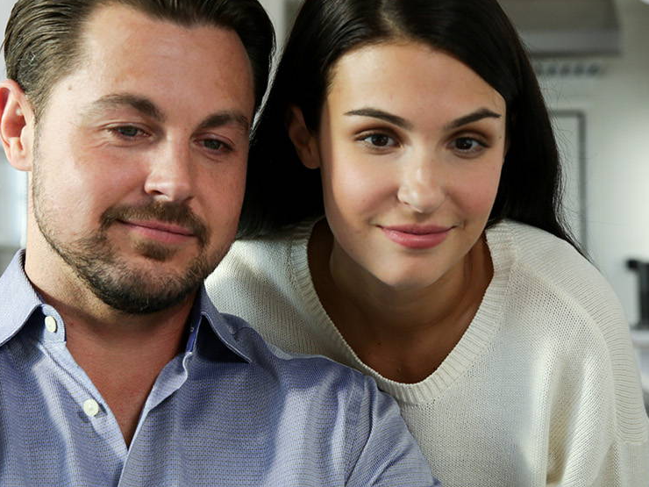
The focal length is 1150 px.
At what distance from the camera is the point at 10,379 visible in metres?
1.15

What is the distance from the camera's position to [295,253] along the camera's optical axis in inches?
62.3

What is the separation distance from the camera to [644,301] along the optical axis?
5.01 metres

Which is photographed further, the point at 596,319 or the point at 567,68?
the point at 567,68

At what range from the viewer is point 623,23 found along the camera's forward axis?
5.13 meters

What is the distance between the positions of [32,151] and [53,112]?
6cm

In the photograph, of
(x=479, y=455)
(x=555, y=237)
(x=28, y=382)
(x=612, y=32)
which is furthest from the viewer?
(x=612, y=32)

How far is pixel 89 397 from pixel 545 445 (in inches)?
22.9

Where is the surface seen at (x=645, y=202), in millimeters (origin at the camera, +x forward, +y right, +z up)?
(5216, 1476, 190)

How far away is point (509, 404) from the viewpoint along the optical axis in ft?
4.77

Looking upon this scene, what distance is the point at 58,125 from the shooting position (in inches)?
46.7

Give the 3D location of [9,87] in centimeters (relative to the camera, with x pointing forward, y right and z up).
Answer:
(126, -33, 17)

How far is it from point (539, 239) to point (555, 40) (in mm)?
3247

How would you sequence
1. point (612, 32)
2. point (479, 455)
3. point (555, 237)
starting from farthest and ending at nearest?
1. point (612, 32)
2. point (555, 237)
3. point (479, 455)

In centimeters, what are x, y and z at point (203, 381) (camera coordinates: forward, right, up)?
(125, -13, -15)

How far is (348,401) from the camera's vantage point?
125 cm

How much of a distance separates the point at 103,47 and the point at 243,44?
0.54 feet

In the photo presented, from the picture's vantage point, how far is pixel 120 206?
3.81ft

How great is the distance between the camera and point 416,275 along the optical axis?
1327 millimetres

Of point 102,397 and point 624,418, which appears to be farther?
point 624,418

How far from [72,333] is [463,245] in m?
0.46

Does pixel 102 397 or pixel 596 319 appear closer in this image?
pixel 102 397

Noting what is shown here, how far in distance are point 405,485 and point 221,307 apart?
0.47 meters
